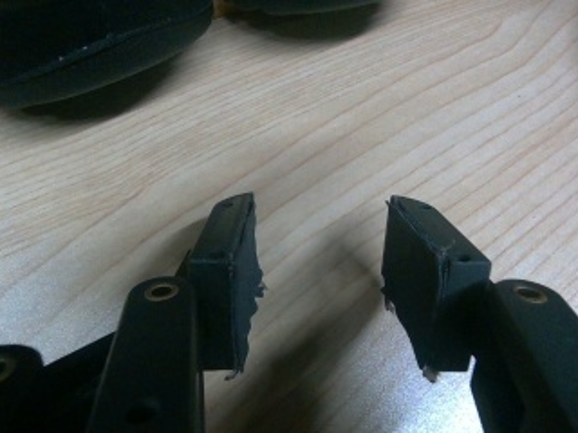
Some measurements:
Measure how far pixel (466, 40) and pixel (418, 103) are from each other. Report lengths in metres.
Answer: 0.045m.
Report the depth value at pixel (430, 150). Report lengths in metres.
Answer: 0.135m.
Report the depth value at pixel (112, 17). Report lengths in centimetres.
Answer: 9.2cm.
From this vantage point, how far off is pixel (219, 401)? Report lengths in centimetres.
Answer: 9.5cm.
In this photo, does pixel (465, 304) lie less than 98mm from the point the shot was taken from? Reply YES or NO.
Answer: YES.
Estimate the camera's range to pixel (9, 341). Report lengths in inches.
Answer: 3.8in.
